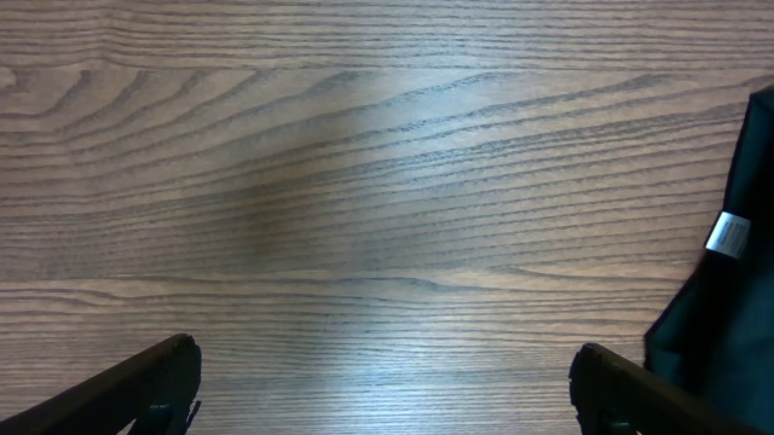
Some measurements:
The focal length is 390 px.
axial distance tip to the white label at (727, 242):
15 cm
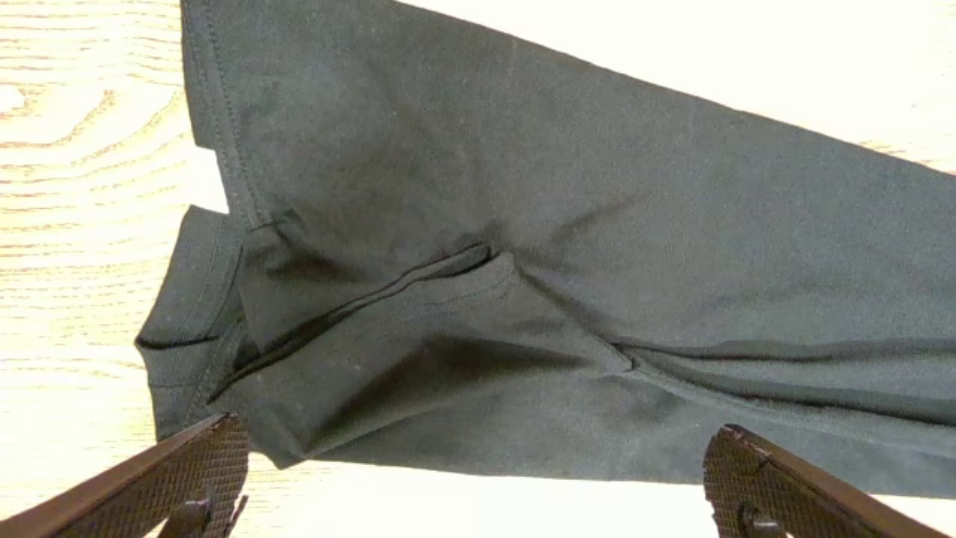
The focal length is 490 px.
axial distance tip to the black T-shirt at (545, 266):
15 cm
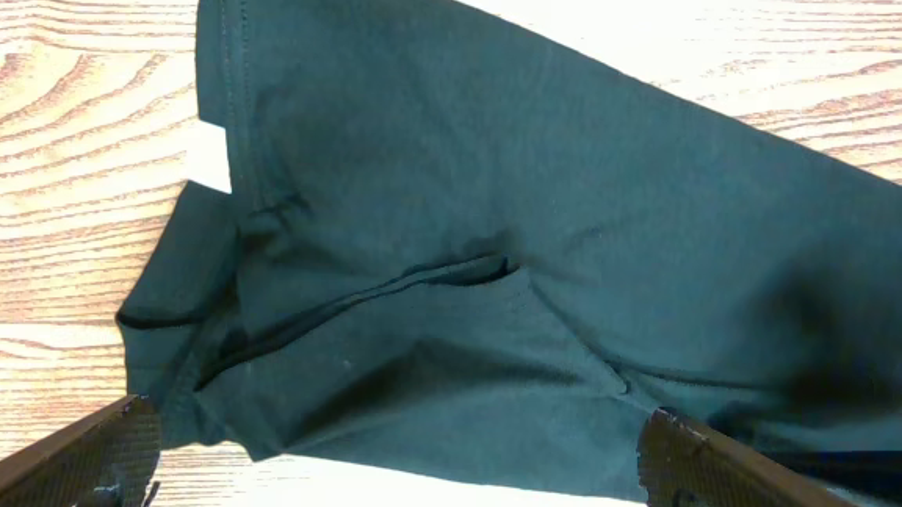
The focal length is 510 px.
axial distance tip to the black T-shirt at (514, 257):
14 cm
